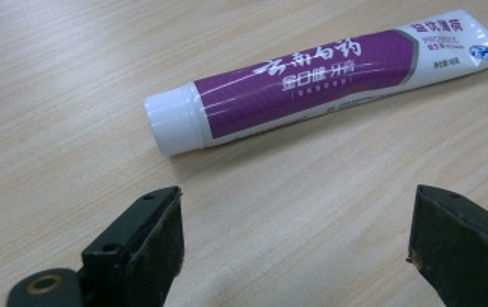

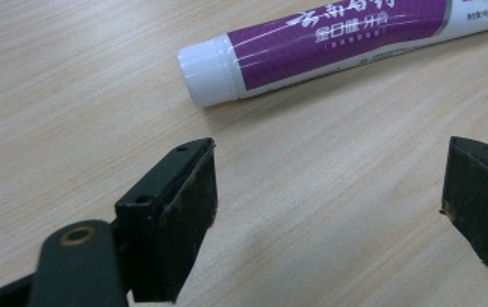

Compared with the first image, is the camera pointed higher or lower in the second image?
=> lower
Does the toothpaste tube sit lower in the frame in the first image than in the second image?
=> yes
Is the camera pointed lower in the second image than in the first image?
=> yes
